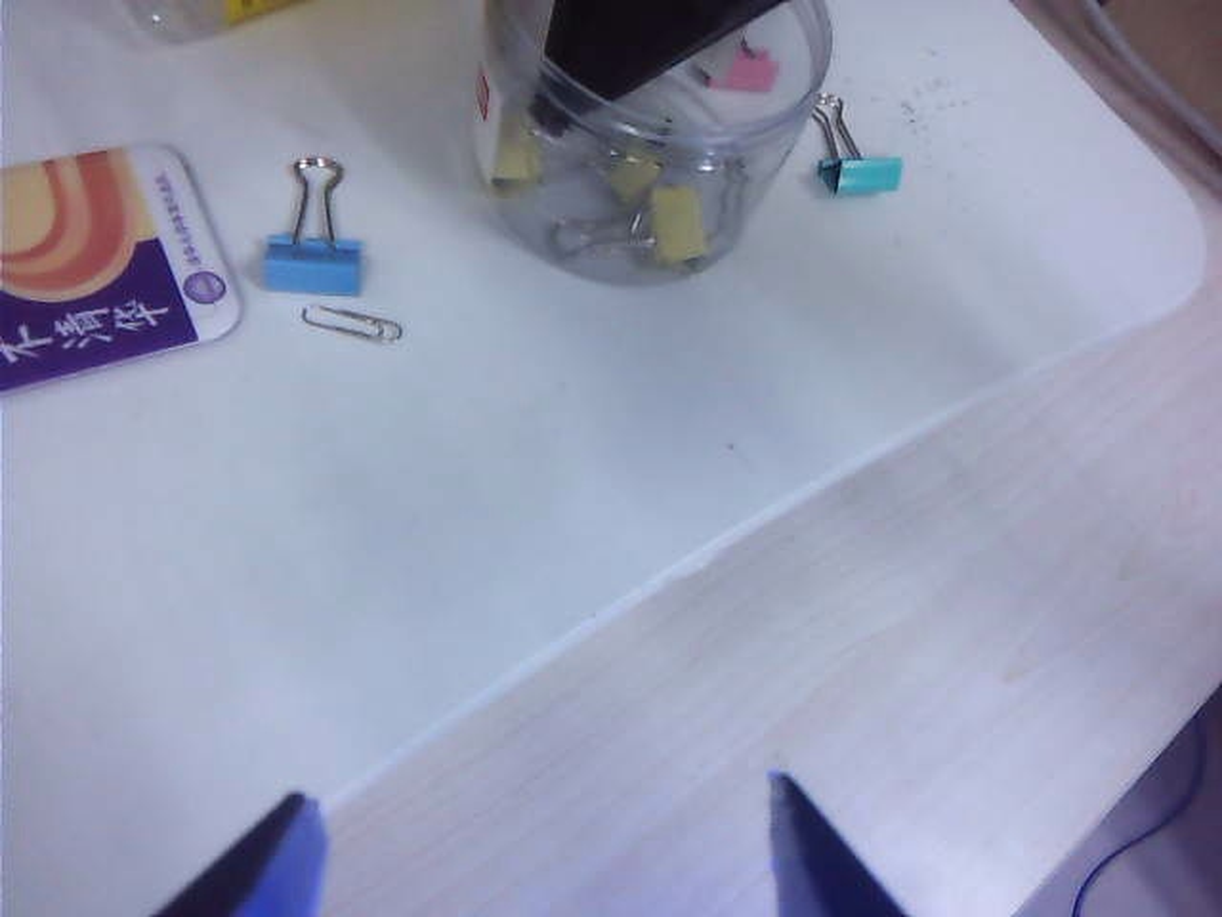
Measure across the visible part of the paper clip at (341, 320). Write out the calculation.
Physical size ≈ 2.8 cm
Edges: (302, 312), (401, 334)
Size in pixels = √((401 - 302)² + (334 - 312)²) = 101 px
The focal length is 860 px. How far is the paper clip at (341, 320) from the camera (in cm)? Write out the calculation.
Distance from the camera = focal length · physical size / size in pixels = 860 · 2.8 / 101 = 23.8 cm
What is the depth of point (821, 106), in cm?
33.7
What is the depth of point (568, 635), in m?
0.233
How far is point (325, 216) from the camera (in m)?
0.265
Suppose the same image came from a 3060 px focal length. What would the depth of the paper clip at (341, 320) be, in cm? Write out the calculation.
Distance from the camera = focal length · physical size / size in pixels = 3060 · 2.8 / 101 = 84.8 cm
